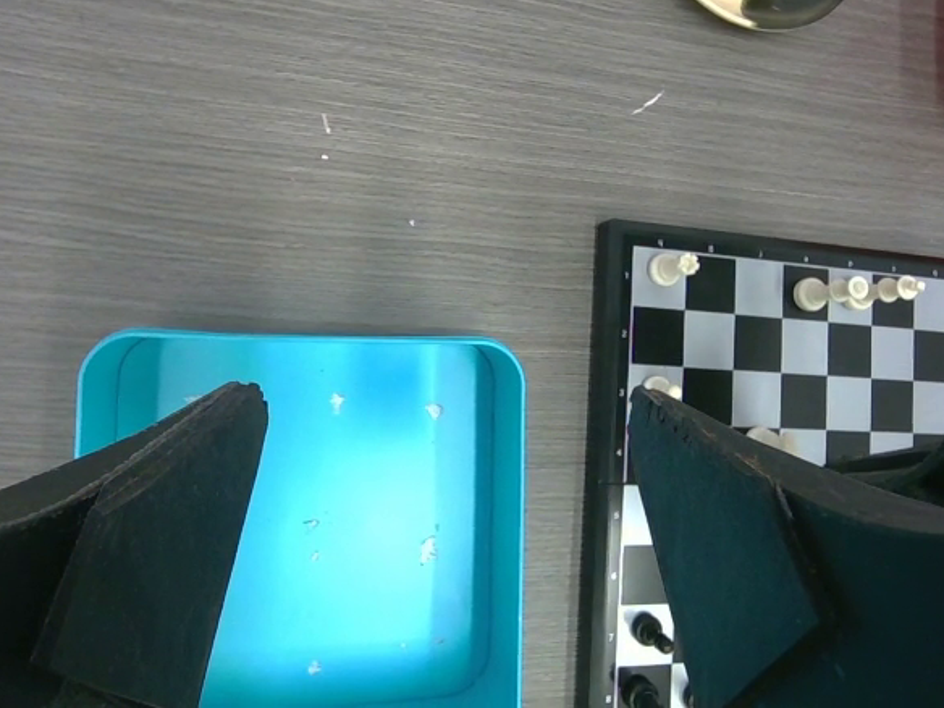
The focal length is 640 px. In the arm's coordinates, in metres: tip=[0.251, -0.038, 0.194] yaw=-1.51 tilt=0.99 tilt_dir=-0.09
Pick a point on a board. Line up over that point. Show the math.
Board: pixel (875, 380)
Where the gripper would land: (372, 392)
Gap right in the picture ~ 0.296 m
Gap up in the picture ~ 0.005 m
Picture right, in the arm's axes = (cos(yaw), sin(yaw)) = (cos(-1.51), sin(-1.51)) = (0.061, -0.998)
Picture up, in the arm's axes = (-sin(yaw), cos(yaw)) = (0.998, 0.061)
Move = gap right * picture right + gap up * picture up = 0.296 * (0.061, -0.998) + 0.005 * (0.998, 0.061) = (0.023, -0.295) m
Target = tip + move = (0.251, -0.038) + (0.023, -0.295) = (0.274, -0.333) m
Length of the move = sqrt(0.023**2 + (-0.295)**2) = 0.296 m
Lined up already (within 0.02 m)? 0.296 >= 0.02, so no
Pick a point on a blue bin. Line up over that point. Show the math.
Blue bin: pixel (377, 585)
Where the gripper would land: (372, 392)
Gap right in the picture ~ 0.003 m
Gap up in the picture ~ -0.097 m
Picture right, in the arm's axes = (cos(yaw), sin(yaw)) = (cos(-1.51), sin(-1.51)) = (0.061, -0.998)
Picture up, in the arm's axes = (-sin(yaw), cos(yaw)) = (0.998, 0.061)
Move = gap right * picture right + gap up * picture up = 0.003 * (0.061, -0.998) + (-0.097) * (0.998, 0.061) = (-0.097, -0.009) m
Target = tip + move = (0.251, -0.038) + (-0.097, -0.009) = (0.154, -0.047) m
Length of the move = sqrt((-0.097)**2 + (-0.009)**2) = 0.097 m
Lined up already (within 0.02 m)? 0.097 >= 0.02, so no
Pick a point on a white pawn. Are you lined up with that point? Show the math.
White pawn: pixel (668, 267)
Where the gripper would land: (372, 392)
Gap right in the picture ~ 0.158 m
Gap up in the picture ~ 0.068 m
Picture right, in the arm's axes = (cos(yaw), sin(yaw)) = (cos(-1.51), sin(-1.51)) = (0.061, -0.998)
Picture up, in the arm's axes = (-sin(yaw), cos(yaw)) = (0.998, 0.061)
Move = gap right * picture right + gap up * picture up = 0.158 * (0.061, -0.998) + 0.068 * (0.998, 0.061) = (0.078, -0.154) m
Target = tip + move = (0.251, -0.038) + (0.078, -0.154) = (0.329, -0.192) m
Length of the move = sqrt(0.078**2 + (-0.154)**2) = 0.173 m
Lined up (within 0.02 m)? 0.173 >= 0.02, so no
